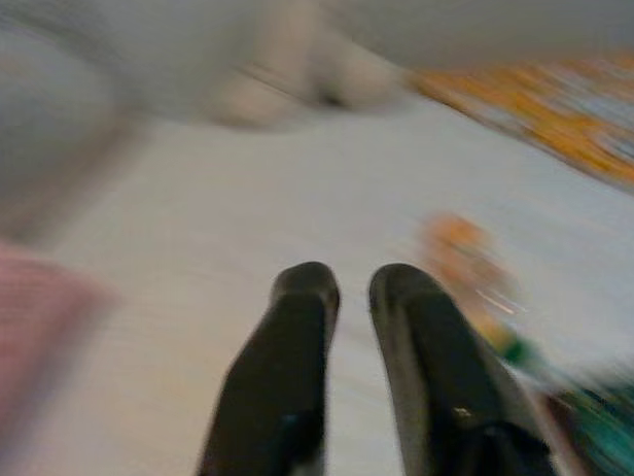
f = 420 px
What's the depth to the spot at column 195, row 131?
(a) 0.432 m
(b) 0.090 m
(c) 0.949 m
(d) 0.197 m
(c) 0.949 m
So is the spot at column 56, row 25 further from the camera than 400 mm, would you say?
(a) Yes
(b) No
(a) Yes
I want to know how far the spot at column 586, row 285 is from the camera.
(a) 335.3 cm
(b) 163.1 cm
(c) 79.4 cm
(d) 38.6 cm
(d) 38.6 cm
